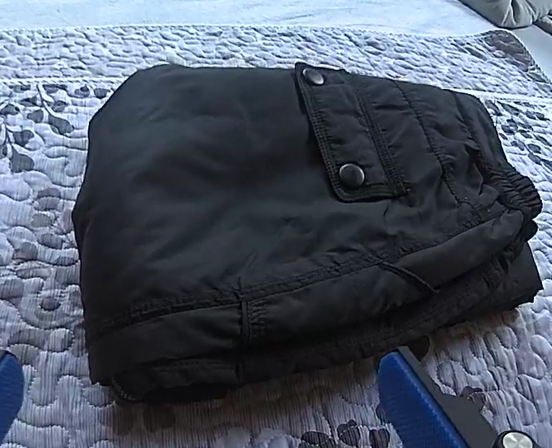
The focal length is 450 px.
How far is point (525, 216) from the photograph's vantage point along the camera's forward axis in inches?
11.69

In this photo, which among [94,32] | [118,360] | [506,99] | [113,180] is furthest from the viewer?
[506,99]

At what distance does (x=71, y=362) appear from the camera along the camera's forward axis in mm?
244

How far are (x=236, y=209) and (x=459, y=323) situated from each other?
186 millimetres

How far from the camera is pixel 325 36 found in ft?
1.831

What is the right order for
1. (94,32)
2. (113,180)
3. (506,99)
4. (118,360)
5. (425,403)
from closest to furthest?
(425,403)
(118,360)
(113,180)
(94,32)
(506,99)

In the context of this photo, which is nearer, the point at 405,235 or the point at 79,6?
the point at 405,235

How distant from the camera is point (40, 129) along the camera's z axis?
0.361 m

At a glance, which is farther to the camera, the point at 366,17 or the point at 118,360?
the point at 366,17

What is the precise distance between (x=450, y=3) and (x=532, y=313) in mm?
728

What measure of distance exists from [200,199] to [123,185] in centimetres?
4.5

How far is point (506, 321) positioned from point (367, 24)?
47.2 cm

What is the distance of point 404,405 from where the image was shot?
0.109m

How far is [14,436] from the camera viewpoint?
205 mm

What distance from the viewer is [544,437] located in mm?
275

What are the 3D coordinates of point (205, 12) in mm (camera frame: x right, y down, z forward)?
(-84, -279, 538)

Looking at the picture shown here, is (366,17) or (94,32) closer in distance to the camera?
(94,32)

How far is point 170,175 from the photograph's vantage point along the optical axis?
25.5cm

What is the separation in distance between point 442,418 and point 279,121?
0.242 metres

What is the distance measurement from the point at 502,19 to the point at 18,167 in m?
0.964

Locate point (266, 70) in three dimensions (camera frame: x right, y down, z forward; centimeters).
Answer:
(-0.5, -11.5, 32.4)

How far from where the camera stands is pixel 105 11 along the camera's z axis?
0.498 m

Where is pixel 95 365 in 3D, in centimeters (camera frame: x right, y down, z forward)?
(-8.8, 7.2, 20.2)
